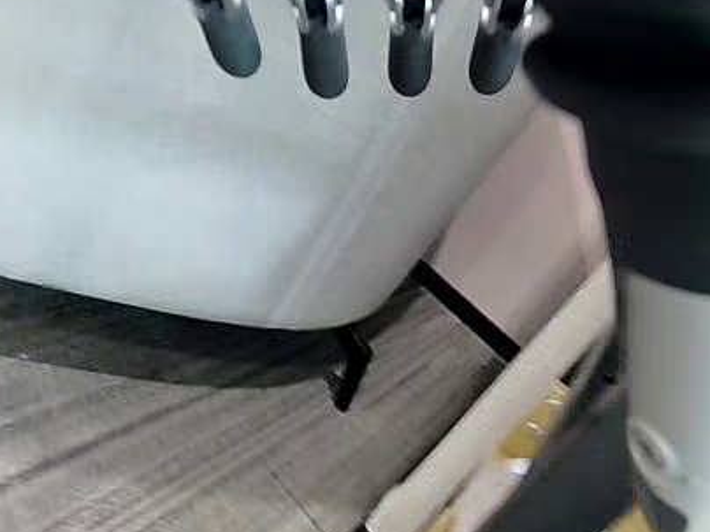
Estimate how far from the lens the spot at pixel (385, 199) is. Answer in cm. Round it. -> 56cm.
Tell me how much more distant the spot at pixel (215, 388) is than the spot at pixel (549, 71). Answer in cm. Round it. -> 62cm.
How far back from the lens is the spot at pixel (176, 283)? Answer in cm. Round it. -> 54cm.
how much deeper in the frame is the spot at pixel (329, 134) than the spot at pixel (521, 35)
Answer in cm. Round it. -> 34cm.
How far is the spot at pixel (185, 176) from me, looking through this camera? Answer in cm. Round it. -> 48cm.
